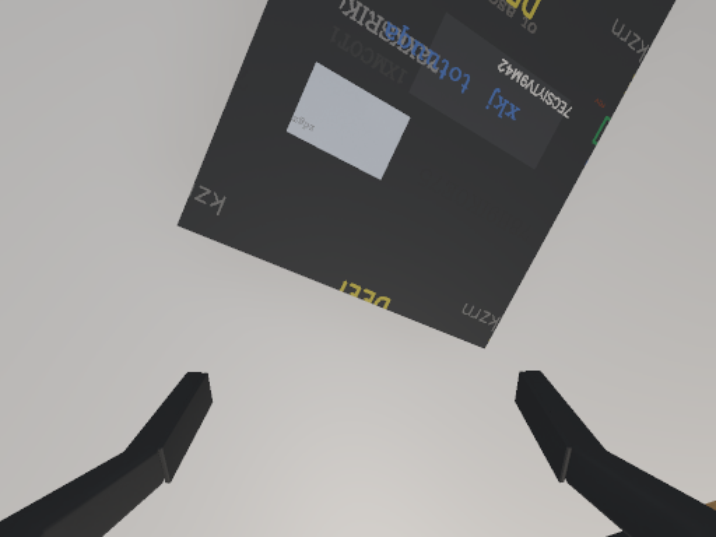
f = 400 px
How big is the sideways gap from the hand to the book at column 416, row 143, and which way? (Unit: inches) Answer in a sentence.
Relative to the jaws, the side-to-side position of the book at column 416, row 143 is 0.7 in right.
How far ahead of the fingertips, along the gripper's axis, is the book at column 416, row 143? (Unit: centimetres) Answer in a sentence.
Depth-wise, along the approach, the book at column 416, row 143 lies in front of the fingers by 5.0 cm.
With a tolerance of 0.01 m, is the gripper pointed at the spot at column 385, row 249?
No
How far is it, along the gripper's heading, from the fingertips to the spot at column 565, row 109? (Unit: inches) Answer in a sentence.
The forward distance from the fingertips along the approach axis to the spot at column 565, row 109 is 2.6 in.
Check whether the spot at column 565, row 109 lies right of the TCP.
Yes
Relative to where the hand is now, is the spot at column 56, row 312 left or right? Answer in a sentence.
Relative to my fingers, the spot at column 56, row 312 is on my left.
